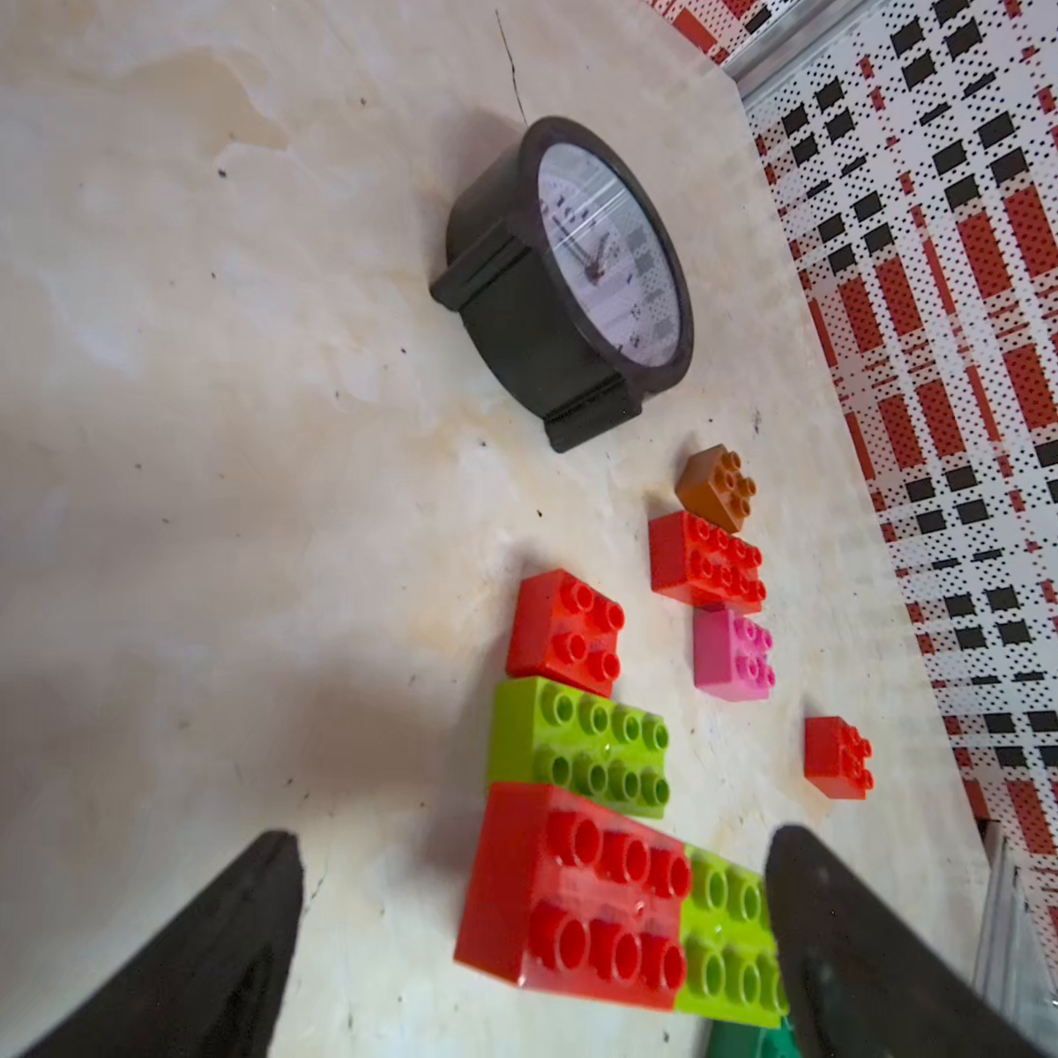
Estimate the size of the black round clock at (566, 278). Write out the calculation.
True size ≈ 9.6 cm
Edges: (483, 173), (656, 391)
Size in the image = √((656 − 483)² + (391 − 173)²) = 278 px
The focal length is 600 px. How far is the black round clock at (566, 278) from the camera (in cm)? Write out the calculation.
Depth = focal length × true size / size in the image = 600 × 9.6 / 278 = 20.7 cm
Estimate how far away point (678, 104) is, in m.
0.435
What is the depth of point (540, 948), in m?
0.107
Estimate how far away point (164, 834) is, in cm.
12.0
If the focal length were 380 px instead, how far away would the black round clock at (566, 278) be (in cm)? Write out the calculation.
Depth = focal length × true size / size in the image = 380 × 9.6 / 278 = 13.1 cm
